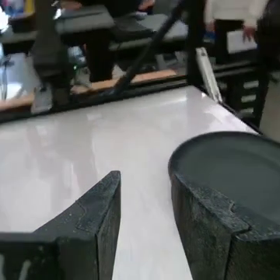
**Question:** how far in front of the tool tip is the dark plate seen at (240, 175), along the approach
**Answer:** 0.251 metres.

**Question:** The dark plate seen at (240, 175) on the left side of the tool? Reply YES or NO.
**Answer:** NO.

